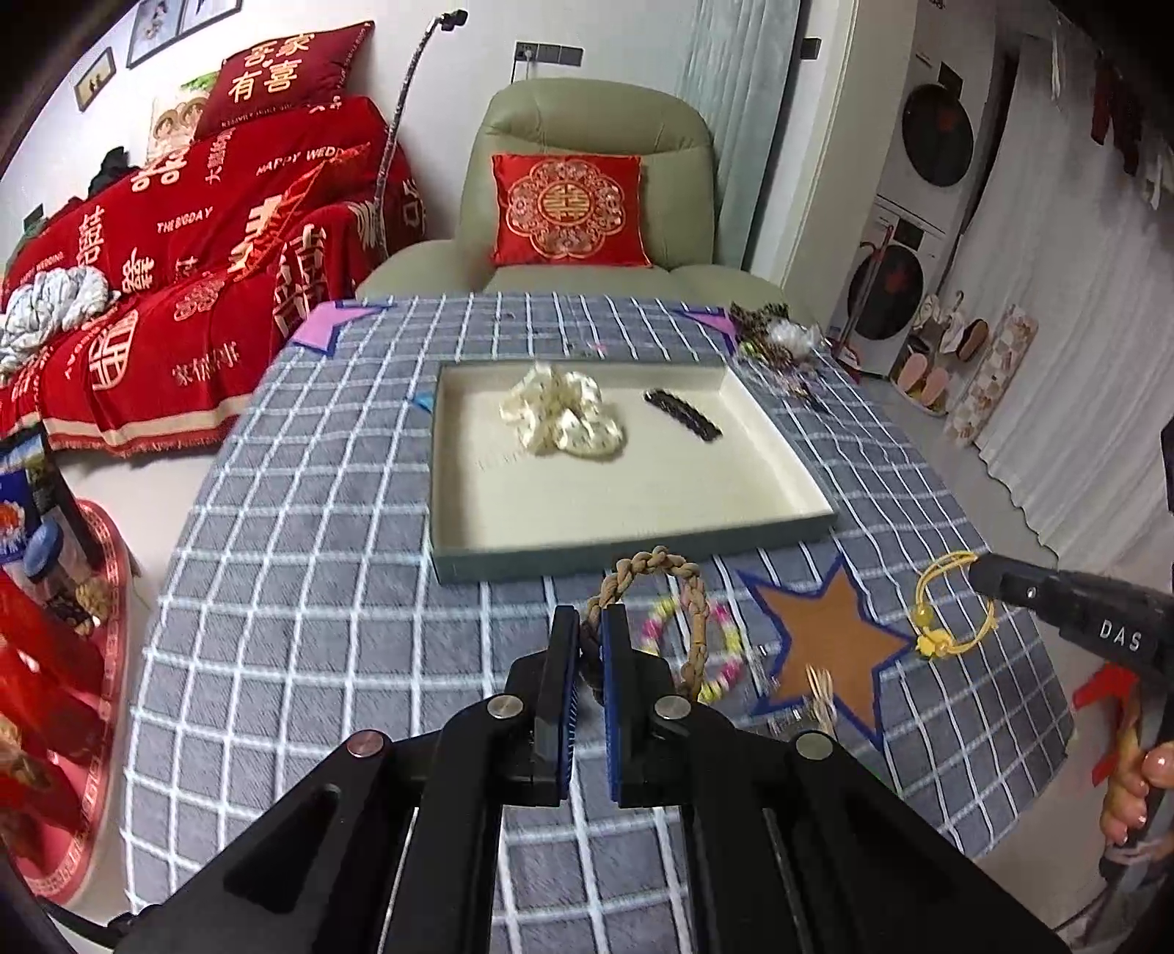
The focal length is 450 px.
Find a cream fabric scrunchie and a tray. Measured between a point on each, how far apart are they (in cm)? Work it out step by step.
Cream fabric scrunchie: pixel (556, 409), depth ≈ 35.7 cm
Tray: pixel (511, 514), depth ≈ 30.8 cm
Offset in the image plane ≈ 8.7 cm
Depth offset = 35.7 − 30.8 = 4.9 cm
Straight-line distance = √(offset in the image plane² + depth offset²) = √(8.7² + 4.9²) = 10.0 cm
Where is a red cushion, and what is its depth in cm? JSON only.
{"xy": [569, 210], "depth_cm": 99.4}
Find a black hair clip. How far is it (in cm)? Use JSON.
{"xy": [658, 398], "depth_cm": 42.1}
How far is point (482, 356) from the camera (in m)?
0.46
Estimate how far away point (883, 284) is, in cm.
150.1
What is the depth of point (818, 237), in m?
1.10
